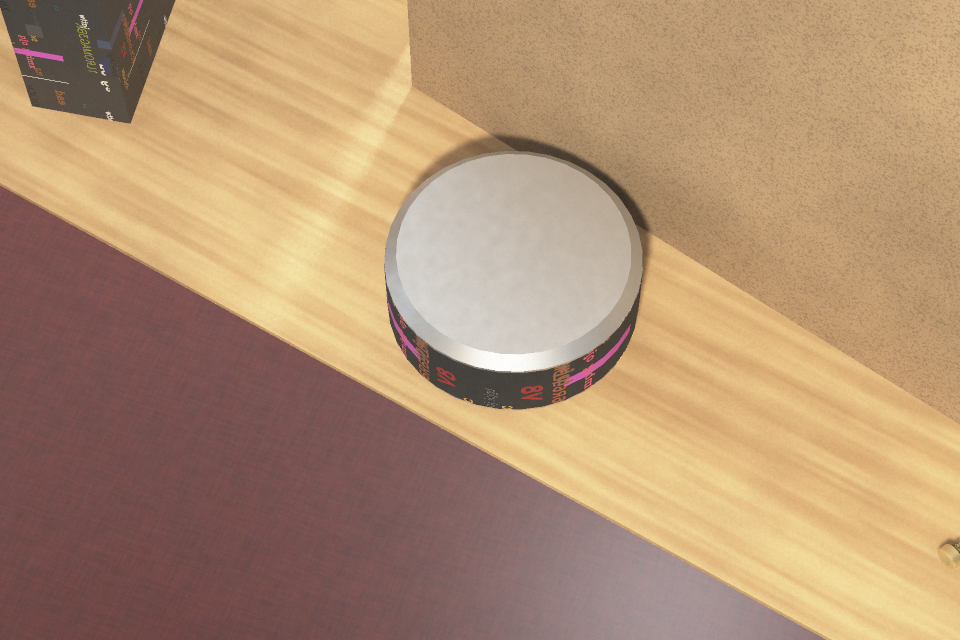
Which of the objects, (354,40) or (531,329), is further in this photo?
(354,40)

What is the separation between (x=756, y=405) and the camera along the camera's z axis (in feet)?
2.306

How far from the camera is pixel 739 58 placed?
2.056 ft

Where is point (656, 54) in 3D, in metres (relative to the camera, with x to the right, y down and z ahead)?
(0.054, -0.082, 0.653)

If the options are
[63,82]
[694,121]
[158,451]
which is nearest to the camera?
[694,121]

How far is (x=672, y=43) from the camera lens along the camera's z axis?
2.110ft

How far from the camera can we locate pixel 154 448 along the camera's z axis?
5.684 ft

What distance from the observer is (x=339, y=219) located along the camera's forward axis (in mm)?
740

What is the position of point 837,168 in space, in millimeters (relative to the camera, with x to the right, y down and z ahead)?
(107, -45, 636)

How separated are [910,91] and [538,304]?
0.150 meters

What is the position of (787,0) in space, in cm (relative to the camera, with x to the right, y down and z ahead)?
(8.6, -8.9, 59.2)

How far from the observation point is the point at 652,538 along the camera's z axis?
2.228 feet

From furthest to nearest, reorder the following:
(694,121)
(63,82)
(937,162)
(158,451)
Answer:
(158,451), (63,82), (694,121), (937,162)

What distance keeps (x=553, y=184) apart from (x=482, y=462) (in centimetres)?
103.3

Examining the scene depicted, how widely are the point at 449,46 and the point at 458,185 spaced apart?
0.056 metres

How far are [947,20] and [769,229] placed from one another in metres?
0.142

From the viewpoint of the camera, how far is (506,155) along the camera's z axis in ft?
2.332

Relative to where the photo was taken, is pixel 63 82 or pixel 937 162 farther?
pixel 63 82

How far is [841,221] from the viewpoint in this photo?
65.5 centimetres

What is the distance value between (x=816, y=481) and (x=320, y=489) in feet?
3.462

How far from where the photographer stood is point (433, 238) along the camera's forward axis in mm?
695

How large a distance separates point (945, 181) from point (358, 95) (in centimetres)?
24.2
